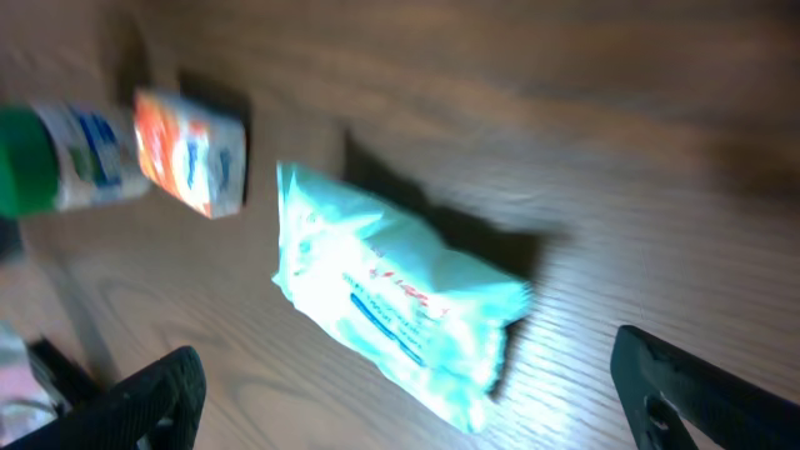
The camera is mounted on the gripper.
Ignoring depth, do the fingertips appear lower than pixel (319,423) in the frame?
no

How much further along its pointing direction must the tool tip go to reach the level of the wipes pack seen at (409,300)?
roughly 5.8 centimeters

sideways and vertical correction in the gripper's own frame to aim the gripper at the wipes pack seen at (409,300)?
right: 0.5 centimeters; down: 2.1 centimeters

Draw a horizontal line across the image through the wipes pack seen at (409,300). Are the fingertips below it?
yes

